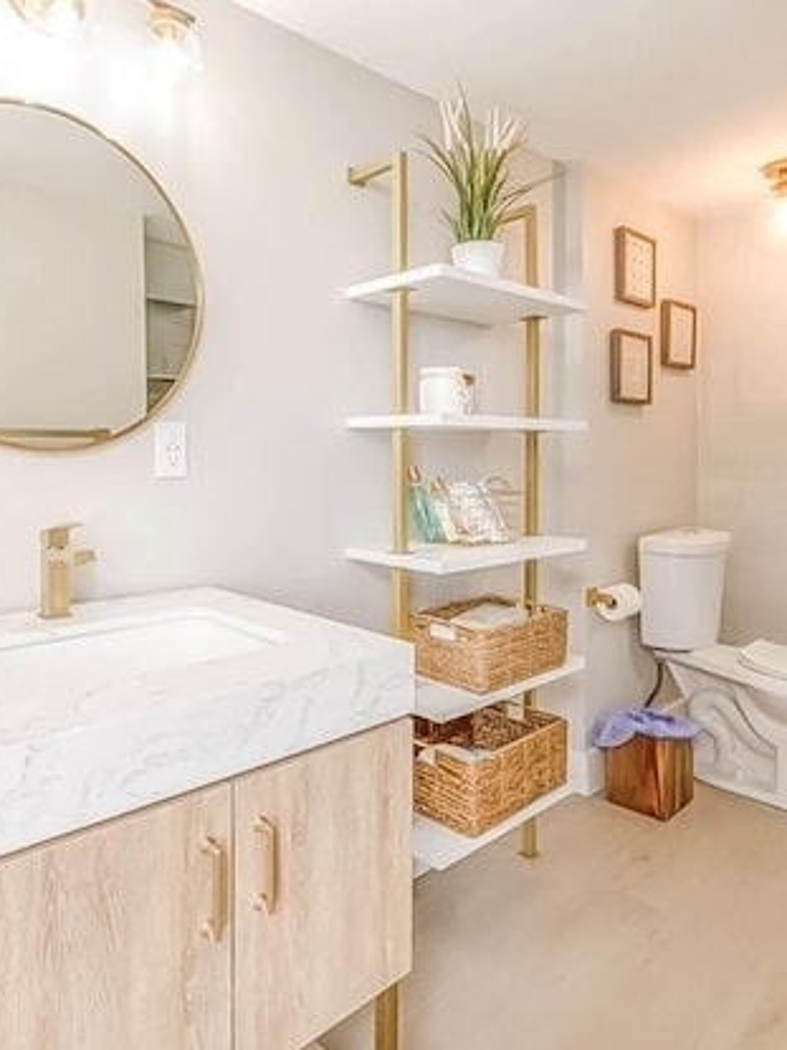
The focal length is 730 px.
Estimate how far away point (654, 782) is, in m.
2.39
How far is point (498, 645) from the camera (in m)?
1.84
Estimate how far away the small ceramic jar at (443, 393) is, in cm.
180.5
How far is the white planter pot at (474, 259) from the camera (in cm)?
179.2
